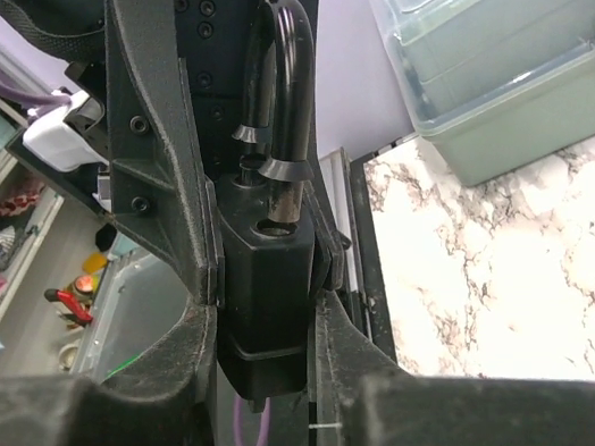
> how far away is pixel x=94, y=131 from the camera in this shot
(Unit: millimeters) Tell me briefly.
The distance between the lens and pixel x=94, y=131 is 284 millimeters.
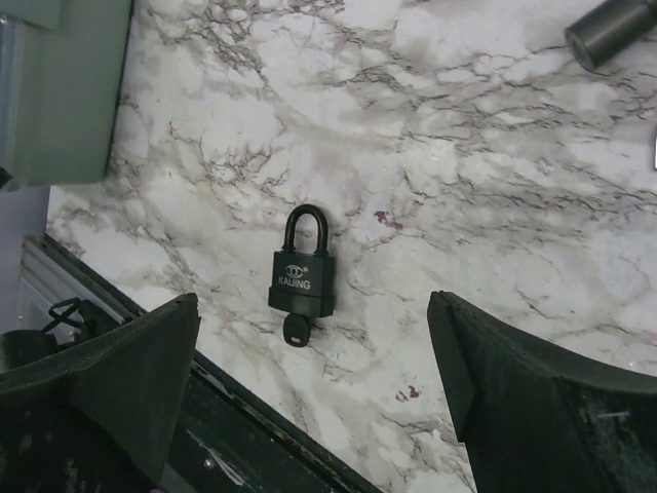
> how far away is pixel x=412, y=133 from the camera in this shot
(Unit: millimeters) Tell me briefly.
The distance between the lens and pixel x=412, y=133 is 289 millimeters.
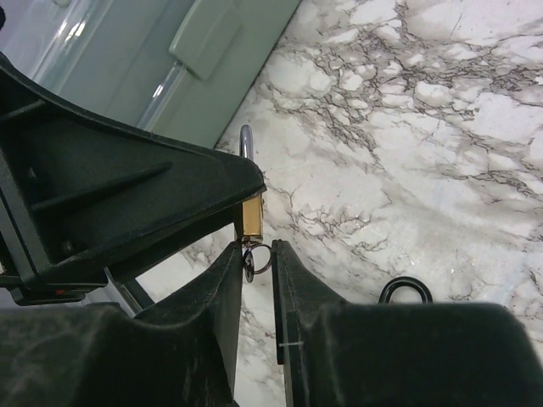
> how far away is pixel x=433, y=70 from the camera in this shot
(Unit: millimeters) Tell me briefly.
The distance between the lens and pixel x=433, y=70 is 331 millimeters.
